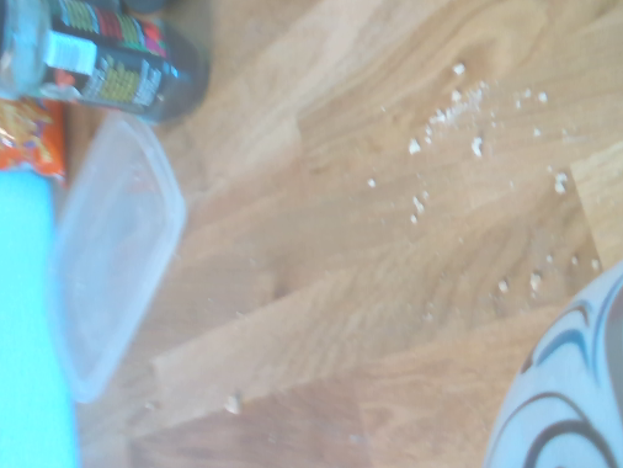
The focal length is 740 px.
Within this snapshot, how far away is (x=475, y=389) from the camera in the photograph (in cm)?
32.6

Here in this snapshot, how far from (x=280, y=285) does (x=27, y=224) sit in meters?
0.340

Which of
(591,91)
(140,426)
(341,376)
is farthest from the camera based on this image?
(140,426)

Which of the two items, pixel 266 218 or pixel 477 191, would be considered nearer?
pixel 477 191

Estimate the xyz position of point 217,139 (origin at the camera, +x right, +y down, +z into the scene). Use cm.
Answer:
(-6.1, -6.1, 47.7)

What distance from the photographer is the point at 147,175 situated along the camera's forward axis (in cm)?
54.0

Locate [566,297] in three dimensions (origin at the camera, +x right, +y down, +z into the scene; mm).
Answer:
(99, 25, 295)

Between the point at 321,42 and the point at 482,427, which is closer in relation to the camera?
the point at 482,427

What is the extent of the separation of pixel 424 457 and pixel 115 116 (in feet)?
1.200

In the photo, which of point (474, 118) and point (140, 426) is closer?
point (474, 118)

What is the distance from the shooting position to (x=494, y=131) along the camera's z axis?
322mm

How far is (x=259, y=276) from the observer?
441 mm

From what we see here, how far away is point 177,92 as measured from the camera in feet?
1.567

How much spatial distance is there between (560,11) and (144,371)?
37.6cm

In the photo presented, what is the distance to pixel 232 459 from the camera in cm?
45.5

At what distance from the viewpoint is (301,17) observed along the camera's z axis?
0.418 m

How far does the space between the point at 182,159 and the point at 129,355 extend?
0.513 ft

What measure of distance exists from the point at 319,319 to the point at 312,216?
0.184 feet

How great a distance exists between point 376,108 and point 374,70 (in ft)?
0.064

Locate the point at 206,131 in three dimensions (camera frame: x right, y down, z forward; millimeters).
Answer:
(-69, -68, 487)

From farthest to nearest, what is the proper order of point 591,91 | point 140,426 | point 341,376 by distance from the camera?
point 140,426 > point 341,376 > point 591,91

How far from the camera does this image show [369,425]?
37.1 cm

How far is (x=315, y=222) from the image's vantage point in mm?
405
